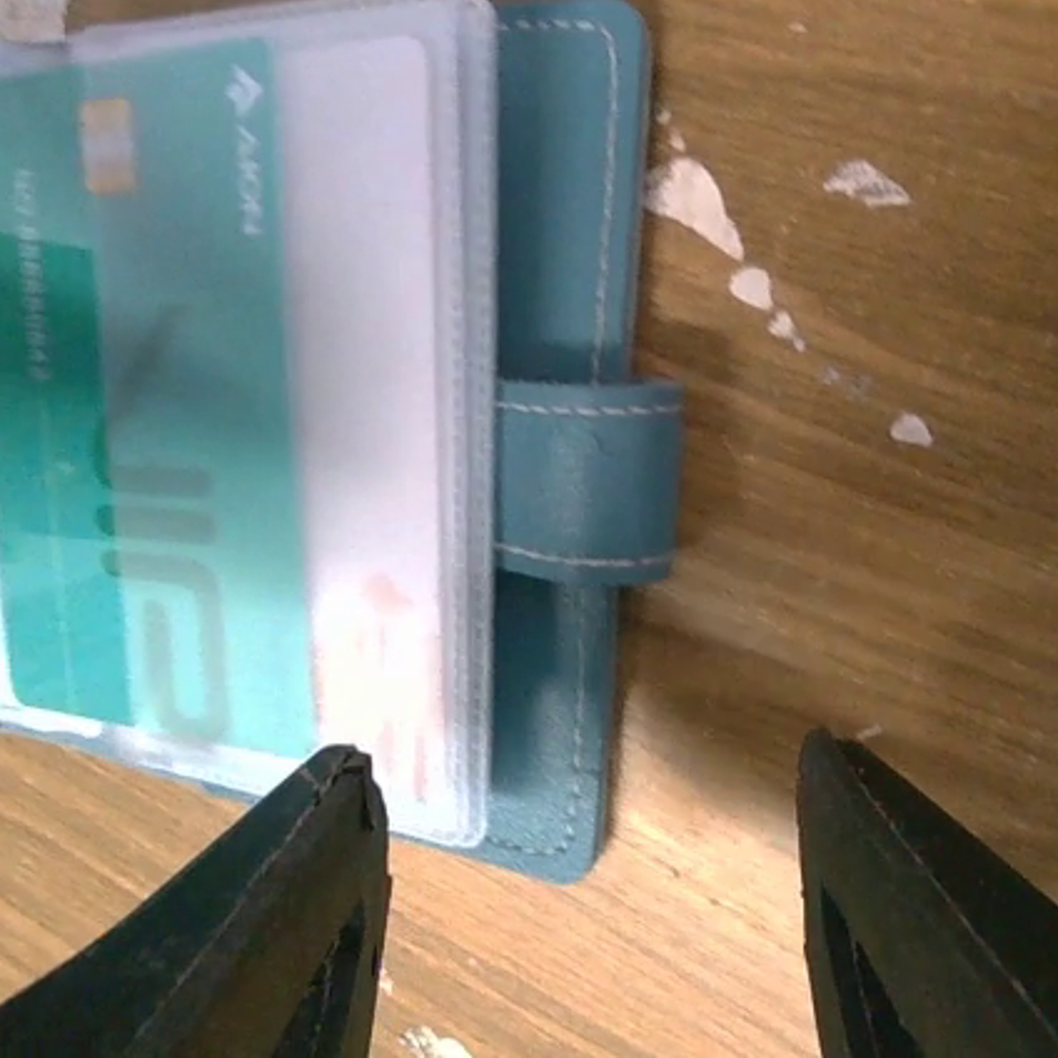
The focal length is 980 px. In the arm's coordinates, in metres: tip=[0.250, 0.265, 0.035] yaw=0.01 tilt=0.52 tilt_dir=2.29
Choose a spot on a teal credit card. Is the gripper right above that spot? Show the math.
Teal credit card: pixel (121, 183)
Where the gripper would land: (661, 720)
Gap right in the picture ≈ -0.062 m
Gap up in the picture ≈ 0.066 m
Picture right, in the arm's axes = (cos(yaw), sin(yaw)) = (cos(0.01), sin(0.01)) = (1.000, 0.010)
Picture up, in the arm's axes = (-sin(yaw), cos(yaw)) = (-0.010, 1.000)
Move = gap right · picture right + gap up · picture up = -0.062 · (1.000, 0.010) + 0.066 · (-0.010, 1.000) = (-0.063, 0.065) m
Target = tip + move = (0.250, 0.265) + (-0.063, 0.065) = (0.187, 0.330) m
Distance to move = √((-0.063)² + 0.065²) = 0.091 m
Lined up (within 0.02 m)? 0.091 ≥ 0.02, so no
